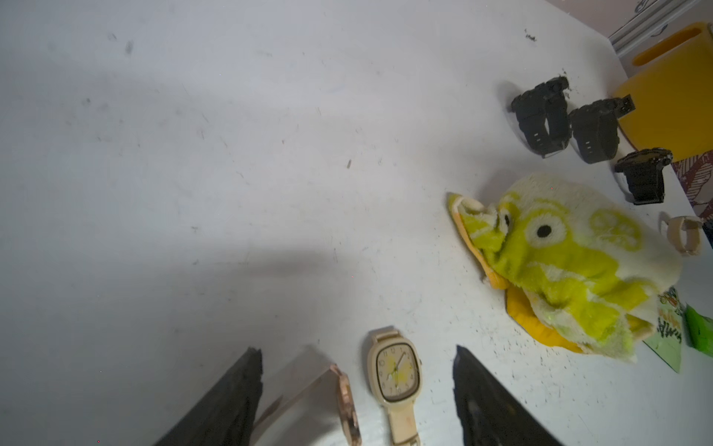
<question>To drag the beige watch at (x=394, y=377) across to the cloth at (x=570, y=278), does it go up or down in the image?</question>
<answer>up</answer>
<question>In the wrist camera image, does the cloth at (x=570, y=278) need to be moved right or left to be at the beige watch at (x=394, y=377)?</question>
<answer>left</answer>
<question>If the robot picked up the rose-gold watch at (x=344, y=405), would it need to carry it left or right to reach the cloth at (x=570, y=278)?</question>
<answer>right</answer>
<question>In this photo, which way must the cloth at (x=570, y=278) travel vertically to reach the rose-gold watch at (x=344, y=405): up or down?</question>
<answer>down</answer>
